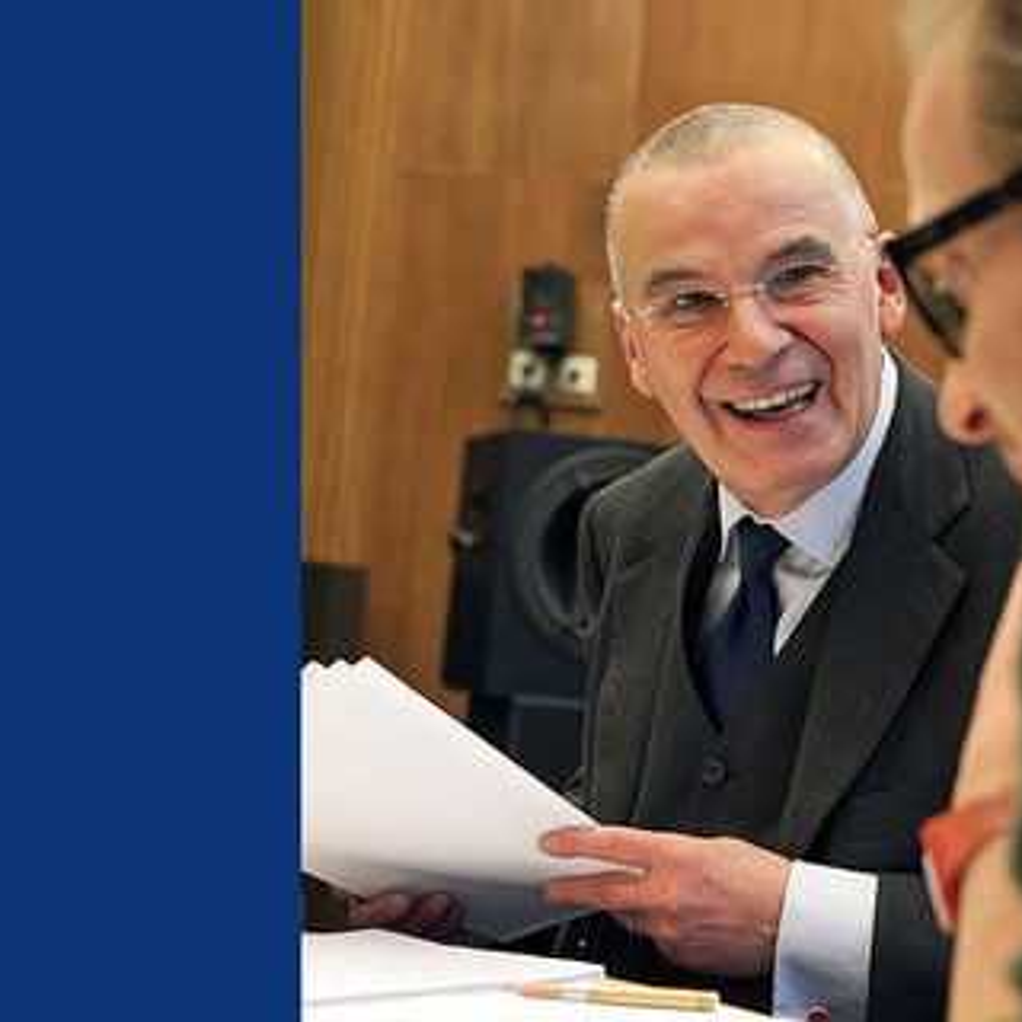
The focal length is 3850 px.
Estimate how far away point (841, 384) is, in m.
2.22
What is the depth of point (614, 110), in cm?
207.8
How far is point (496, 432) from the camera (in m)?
2.13
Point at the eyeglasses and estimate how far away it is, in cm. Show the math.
Location: (771, 295)
Endpoints: (630, 314), (851, 260)
Span in pixels = sqrt((851 - 630)^2 + (314 - 260)^2) = 228 px
Actual span ≈ 13.0 cm
Depth = focal length * actual span / span in pixels = 3850 * 13.0 / 228 = 219.5 cm
